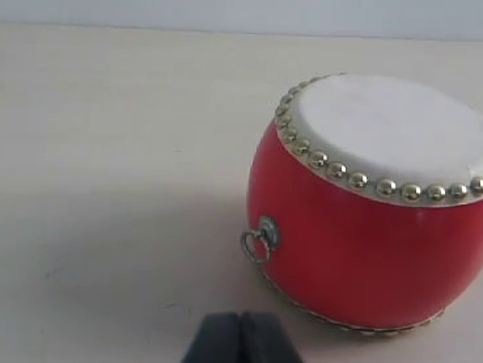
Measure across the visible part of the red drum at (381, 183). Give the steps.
Real span ~ 14.3 cm
Edge pixels: (316, 315), (430, 88)
Apparent span = sqrt((430 - 316)**2 + (315 - 88)**2) = 254 px
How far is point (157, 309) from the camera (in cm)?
35.1
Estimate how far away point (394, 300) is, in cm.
32.2
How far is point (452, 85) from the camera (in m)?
0.632
